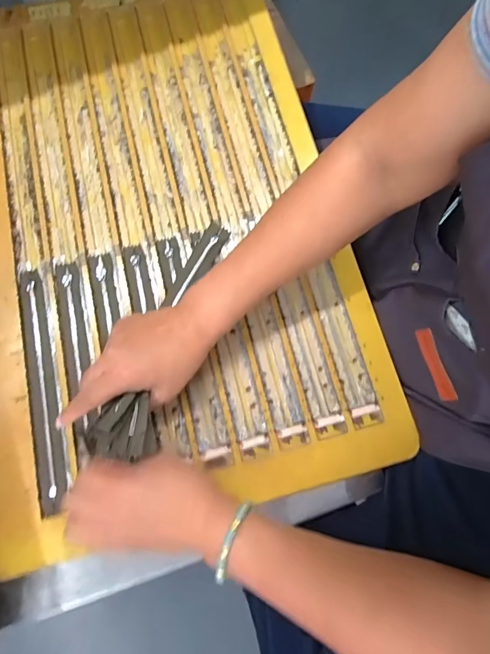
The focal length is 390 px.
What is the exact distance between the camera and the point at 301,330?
456 millimetres

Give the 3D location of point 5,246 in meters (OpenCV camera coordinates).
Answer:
(-0.288, -0.099, 0.454)

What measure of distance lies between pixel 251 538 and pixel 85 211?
38.8cm

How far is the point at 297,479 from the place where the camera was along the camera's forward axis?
0.427m

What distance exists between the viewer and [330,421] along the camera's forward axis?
443 millimetres

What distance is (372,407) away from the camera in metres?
0.446

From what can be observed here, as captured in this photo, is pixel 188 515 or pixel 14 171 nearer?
pixel 188 515

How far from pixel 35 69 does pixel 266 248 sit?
1.492 feet

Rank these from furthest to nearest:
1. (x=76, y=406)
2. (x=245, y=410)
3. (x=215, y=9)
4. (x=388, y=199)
(x=215, y=9), (x=245, y=410), (x=76, y=406), (x=388, y=199)

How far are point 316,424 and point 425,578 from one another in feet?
0.515

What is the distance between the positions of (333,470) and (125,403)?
0.722 ft

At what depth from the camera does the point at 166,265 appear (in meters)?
0.454

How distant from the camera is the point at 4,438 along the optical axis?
16.98 inches

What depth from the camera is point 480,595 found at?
0.290 metres

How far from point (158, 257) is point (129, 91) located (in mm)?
245

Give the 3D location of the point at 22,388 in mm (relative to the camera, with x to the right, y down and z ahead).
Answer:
(-241, 62, 437)

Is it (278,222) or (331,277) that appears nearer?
(278,222)

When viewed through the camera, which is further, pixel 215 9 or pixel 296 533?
pixel 215 9

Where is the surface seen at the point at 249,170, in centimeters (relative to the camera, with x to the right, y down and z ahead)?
(0.5, -20.2, 47.5)

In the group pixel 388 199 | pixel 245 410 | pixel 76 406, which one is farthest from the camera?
pixel 245 410

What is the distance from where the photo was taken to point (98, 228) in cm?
46.1

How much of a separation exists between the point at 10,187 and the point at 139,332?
288mm

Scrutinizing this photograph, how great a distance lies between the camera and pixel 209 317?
357mm
